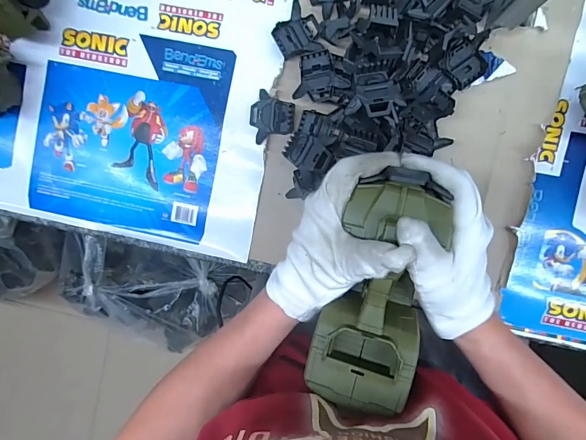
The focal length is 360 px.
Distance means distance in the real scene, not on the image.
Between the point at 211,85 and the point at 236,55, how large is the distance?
5.0 cm

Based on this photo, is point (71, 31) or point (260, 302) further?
point (71, 31)

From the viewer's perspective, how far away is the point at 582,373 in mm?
862

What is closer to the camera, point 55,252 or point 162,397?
point 162,397

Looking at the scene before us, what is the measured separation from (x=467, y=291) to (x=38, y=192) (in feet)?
1.795

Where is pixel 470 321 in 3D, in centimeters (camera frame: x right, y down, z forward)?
(14.2, 8.1, 28.5)

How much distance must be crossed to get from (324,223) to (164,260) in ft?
2.470

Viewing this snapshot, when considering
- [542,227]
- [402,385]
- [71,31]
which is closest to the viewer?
[402,385]

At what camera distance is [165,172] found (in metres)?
0.485

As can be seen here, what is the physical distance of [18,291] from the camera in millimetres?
1048

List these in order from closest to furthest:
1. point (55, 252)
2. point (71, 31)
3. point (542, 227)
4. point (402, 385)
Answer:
point (402, 385)
point (542, 227)
point (71, 31)
point (55, 252)

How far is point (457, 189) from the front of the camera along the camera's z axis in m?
0.264

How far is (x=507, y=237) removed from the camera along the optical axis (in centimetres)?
43.8

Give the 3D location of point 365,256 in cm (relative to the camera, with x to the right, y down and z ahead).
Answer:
(4.7, 2.4, 23.1)

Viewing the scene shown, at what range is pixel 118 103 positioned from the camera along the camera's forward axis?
487mm

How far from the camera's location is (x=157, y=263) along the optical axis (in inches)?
36.55

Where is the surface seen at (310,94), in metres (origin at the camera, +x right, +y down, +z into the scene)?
(0.022, -0.155, 0.443)

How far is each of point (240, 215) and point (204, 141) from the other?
111mm

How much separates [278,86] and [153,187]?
0.706ft

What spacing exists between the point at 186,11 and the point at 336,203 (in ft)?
1.206

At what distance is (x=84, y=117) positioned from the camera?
0.492 metres

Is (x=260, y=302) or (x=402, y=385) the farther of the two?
(x=260, y=302)

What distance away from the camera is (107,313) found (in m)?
1.001
